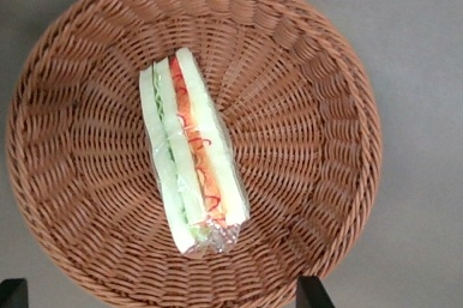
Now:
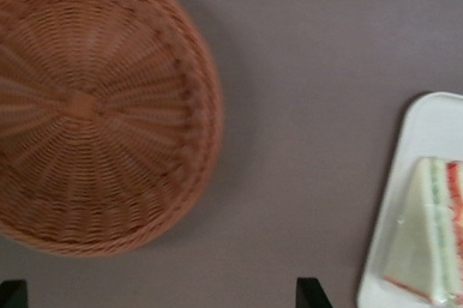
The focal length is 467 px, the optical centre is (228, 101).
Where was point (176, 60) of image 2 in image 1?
[322, 120]
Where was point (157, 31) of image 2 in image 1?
[309, 82]
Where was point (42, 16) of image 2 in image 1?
[176, 27]
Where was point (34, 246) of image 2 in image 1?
[102, 298]
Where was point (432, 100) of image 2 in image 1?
out of view
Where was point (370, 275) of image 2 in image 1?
out of view
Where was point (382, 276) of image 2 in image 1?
out of view
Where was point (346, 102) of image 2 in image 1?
out of view
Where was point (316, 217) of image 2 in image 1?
out of view
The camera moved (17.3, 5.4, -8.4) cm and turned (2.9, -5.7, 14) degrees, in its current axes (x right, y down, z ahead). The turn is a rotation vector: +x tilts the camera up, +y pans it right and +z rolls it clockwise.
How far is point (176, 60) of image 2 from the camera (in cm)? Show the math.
In image 1: (322, 120)
Lens distortion: small
Corrected for the turn = (322, 120) rotated by (-2.9, 5.7, -14) degrees = (376, 115)
Shift in x = 376 − 176 = 200 px
Pixels from centre = 376 − 228 = 148 px
Depth = (focal length × move right − pixels from centre × move ahead) ÷ shift = (467 × 17.3 − 148 × (-8.4)) ÷ 200 = (8079.1 − (-1243.2)) ÷ 200 = 9322.3 ÷ 200 = 46.6 cm
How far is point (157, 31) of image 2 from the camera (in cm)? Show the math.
In image 1: (309, 82)
Lens distortion: small
Corrected for the turn = (309, 82) rotated by (-2.9, 5.7, -14) degrees = (353, 80)
Shift in x = 353 − 157 = 196 px
Pixels from centre = 353 − 228 = 125 px
Depth = (focal length × move right − pixels from centre × move ahead) ÷ shift = (467 × 17.3 − 125 × (-8.4)) ÷ 196 = (8079.1 − (-1050)) ÷ 196 = 9129.1 ÷ 196 = 46.6 cm
